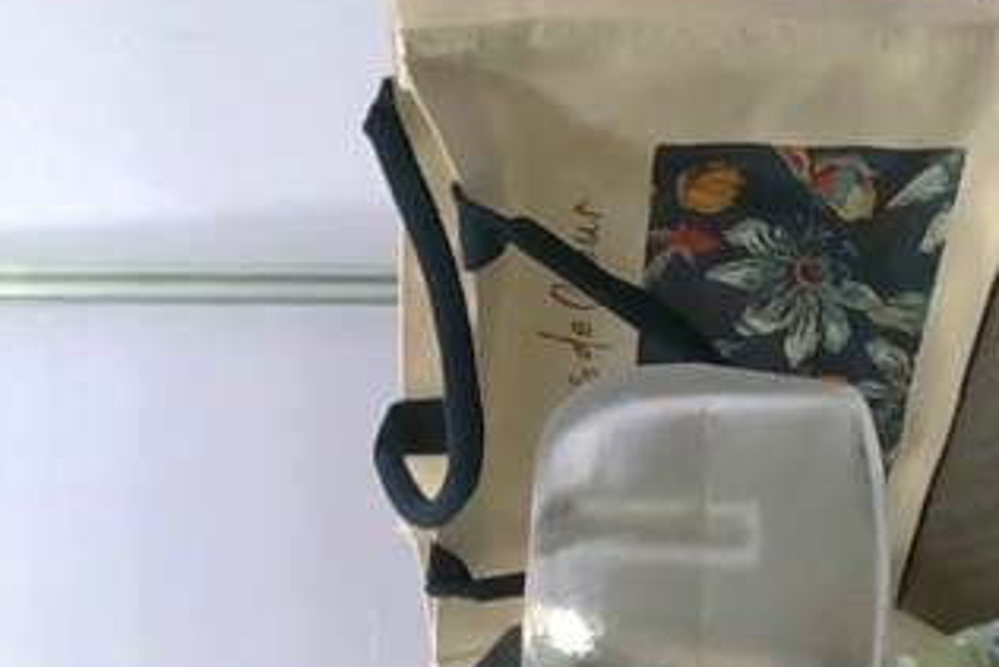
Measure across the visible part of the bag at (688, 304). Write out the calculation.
Physical span ≈ 27.9 cm
Edge pixels: (400, 294), (981, 315)
Span in the image = sqrt((981 - 400)^2 + (315 - 294)^2) = 581 px
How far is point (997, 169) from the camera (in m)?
0.53
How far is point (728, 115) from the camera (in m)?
0.50
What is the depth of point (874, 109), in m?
0.51
